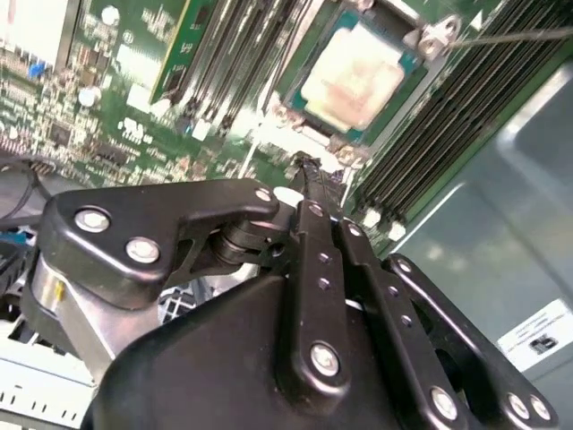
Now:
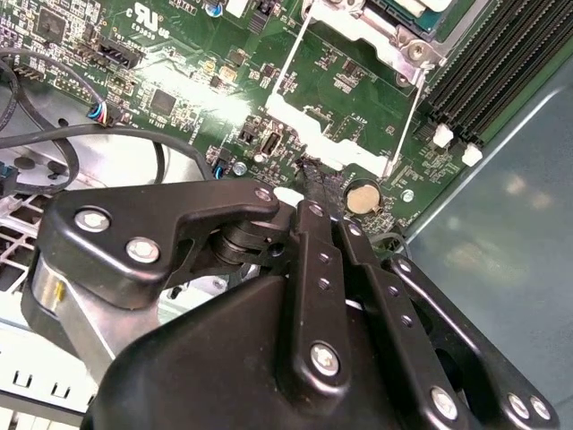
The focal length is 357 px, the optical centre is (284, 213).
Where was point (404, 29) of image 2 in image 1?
[336, 139]
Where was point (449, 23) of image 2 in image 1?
[373, 133]
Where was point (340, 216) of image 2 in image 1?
on the gripper
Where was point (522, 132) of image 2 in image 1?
[437, 213]
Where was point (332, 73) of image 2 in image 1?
[282, 168]
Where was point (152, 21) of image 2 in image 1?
[138, 130]
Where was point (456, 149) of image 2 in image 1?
[383, 227]
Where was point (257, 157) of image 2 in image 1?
hidden
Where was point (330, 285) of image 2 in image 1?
on the gripper
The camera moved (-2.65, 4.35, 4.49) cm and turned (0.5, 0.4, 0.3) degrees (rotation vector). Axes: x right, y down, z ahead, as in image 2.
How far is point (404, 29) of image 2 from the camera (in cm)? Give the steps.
Same point in image 1: (336, 139)
Lens distortion: small
Without the rotation = (336, 139) rotated by (-0.5, -0.4, -0.3) degrees = (333, 142)
Shift in y = 142 − 29 = 113 px
Pixels from centre = 142 − 213 = -71 px
Depth = (focal length × move down − pixels from centre × move ahead) ÷ shift = (357 × 4.35 − (-71) × 4.49) ÷ 113 = (1552.95 − (-318.79)) ÷ 113 = 1871.74 ÷ 113 = 16.6 cm
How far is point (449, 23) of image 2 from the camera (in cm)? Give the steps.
Same point in image 1: (373, 133)
Lens distortion: small
Without the rotation = (373, 133) rotated by (-0.5, -0.4, -0.3) degrees = (370, 136)
Shift in y = 136 − 23 = 113 px
Pixels from centre = 136 − 213 = -77 px
Depth = (focal length × move down − pixels from centre × move ahead) ÷ shift = (357 × 4.35 − (-77) × 4.49) ÷ 113 = (1552.95 − (-345.73)) ÷ 113 = 1898.68 ÷ 113 = 16.8 cm
